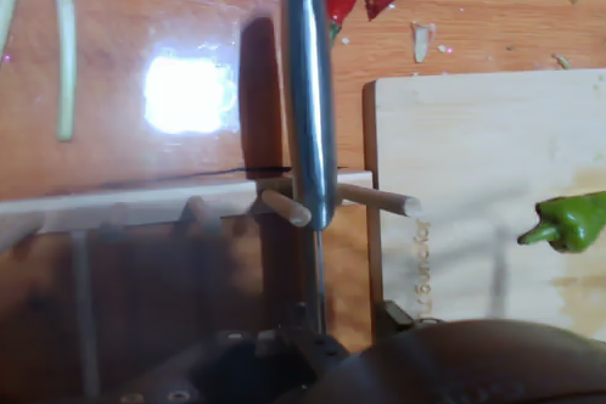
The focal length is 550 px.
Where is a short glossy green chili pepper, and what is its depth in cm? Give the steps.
Location: (576, 217)
Opposite edges: (571, 197), (579, 252)
Span in pixels = √((579 − 571)² + (252 − 197)²) = 56 px
Actual span ≈ 3.1 cm
Depth = focal length × actual span / span in pixels = 550 × 3.1 / 56 = 30.4 cm
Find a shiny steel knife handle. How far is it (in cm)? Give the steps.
Location: (306, 49)
Opposite edges: (286, 100), (332, 98)
Span in pixels = √((332 − 286)² + (100 − 98)²) = 46 px
Actual span ≈ 1.8 cm
Depth = focal length × actual span / span in pixels = 550 × 1.8 / 46 = 21.5 cm
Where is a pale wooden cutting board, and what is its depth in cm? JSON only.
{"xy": [500, 140], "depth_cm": 30.9}
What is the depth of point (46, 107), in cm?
28.2
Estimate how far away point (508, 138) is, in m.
0.31
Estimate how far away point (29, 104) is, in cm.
28.1
